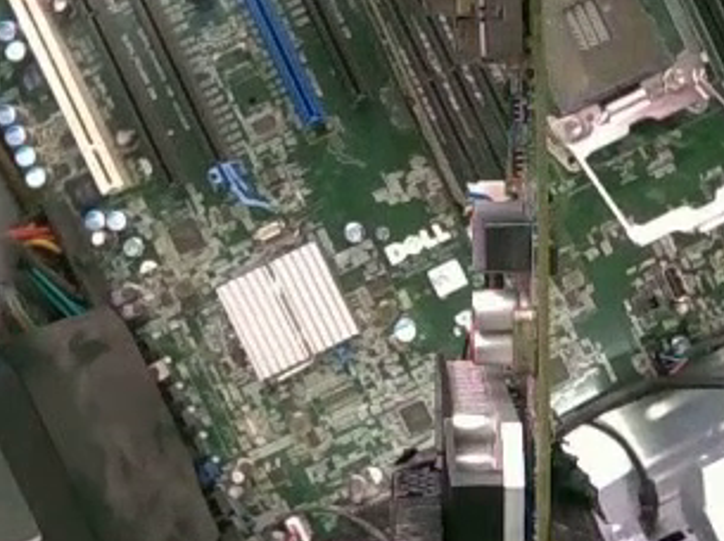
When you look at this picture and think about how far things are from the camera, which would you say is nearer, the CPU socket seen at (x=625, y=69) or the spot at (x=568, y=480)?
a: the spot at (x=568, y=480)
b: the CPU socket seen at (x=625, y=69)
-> a
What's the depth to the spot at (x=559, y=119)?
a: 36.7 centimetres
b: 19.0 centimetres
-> a
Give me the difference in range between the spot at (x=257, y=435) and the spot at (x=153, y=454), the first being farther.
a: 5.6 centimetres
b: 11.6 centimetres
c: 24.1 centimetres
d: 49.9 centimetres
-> a
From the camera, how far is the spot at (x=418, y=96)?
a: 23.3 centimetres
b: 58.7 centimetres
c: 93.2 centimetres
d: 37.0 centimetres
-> d
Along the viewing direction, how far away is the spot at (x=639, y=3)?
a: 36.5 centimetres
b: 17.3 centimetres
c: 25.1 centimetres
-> a
